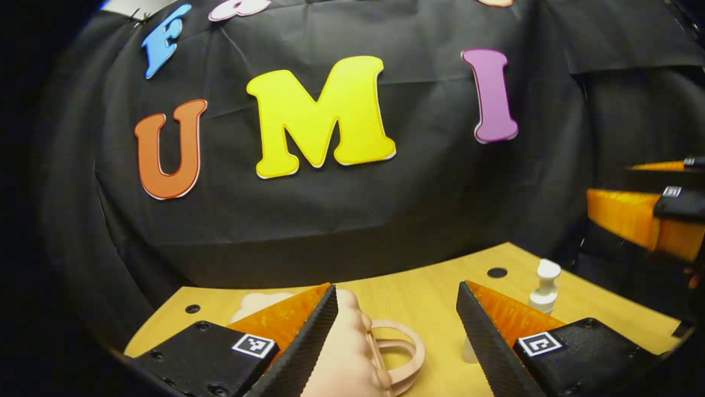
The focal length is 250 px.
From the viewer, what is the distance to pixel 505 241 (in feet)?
1.887

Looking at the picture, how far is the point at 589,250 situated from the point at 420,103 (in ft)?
2.641

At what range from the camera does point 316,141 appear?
499 millimetres

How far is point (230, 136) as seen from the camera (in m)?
0.507

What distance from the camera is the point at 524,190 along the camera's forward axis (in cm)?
54.2

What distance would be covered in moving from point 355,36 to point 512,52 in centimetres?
46.3

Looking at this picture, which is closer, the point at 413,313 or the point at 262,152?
the point at 413,313

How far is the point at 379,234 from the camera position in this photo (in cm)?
53.8

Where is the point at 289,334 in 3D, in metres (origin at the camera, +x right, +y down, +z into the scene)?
(-0.031, 0.066, 0.086)

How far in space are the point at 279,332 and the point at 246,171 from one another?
498 mm

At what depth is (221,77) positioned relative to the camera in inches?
19.01

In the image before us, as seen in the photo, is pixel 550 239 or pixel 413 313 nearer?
pixel 413 313

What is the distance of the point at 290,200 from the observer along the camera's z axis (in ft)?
1.708

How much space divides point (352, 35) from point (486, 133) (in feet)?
1.449

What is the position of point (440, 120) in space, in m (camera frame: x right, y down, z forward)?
(0.195, -0.203, 0.493)

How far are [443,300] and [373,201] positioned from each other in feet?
0.940

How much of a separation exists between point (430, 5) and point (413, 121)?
1.435 feet

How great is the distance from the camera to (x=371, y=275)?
0.579 meters

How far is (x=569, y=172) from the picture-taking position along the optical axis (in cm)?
48.7

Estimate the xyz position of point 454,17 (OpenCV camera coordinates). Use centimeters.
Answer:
(25.8, -59.1, 45.2)
